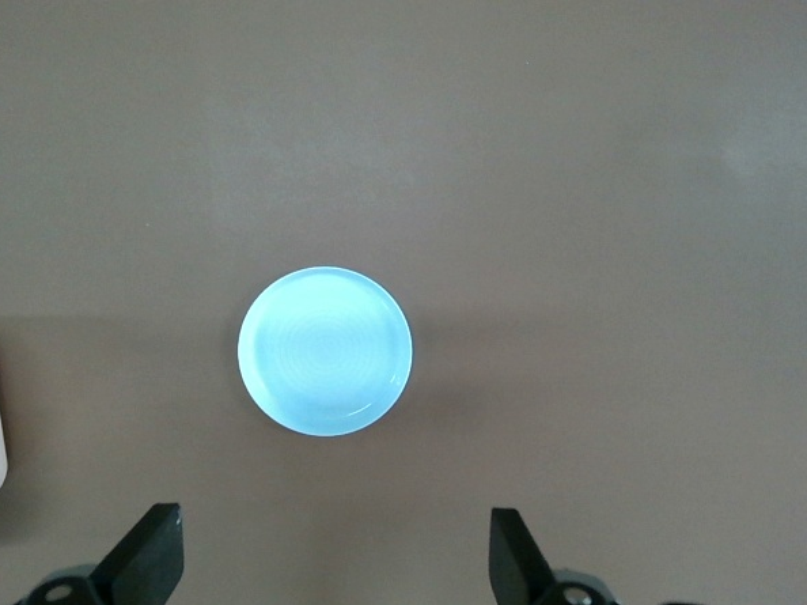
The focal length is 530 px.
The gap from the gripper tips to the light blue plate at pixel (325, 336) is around forty-one centimetres.
